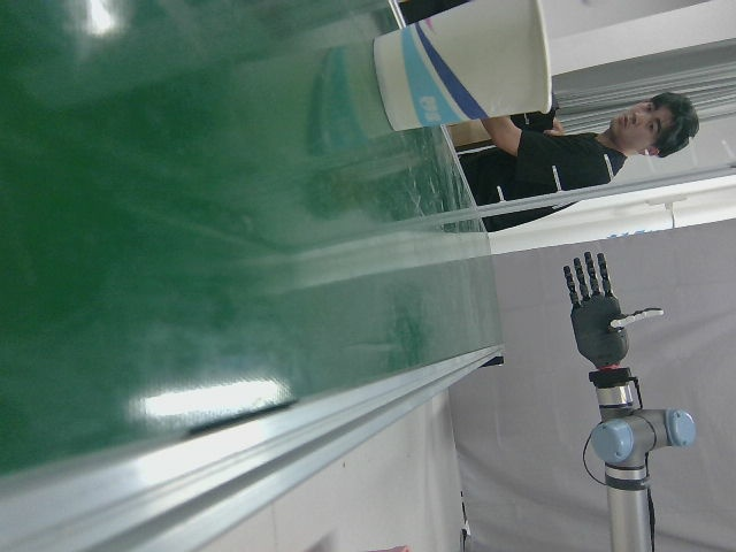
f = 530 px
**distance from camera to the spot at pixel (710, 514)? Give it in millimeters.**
Somewhere near 1413 millimeters.

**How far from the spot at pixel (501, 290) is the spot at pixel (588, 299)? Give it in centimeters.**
My estimate is 38.5 centimeters.

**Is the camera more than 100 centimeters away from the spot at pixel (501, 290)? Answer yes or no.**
Yes.

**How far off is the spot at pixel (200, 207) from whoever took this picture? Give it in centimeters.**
Its depth is about 10.8 centimeters.

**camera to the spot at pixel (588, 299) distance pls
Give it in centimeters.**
Somewhere near 125.8 centimeters.

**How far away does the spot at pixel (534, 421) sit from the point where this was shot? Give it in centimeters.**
157.1 centimeters from the camera.

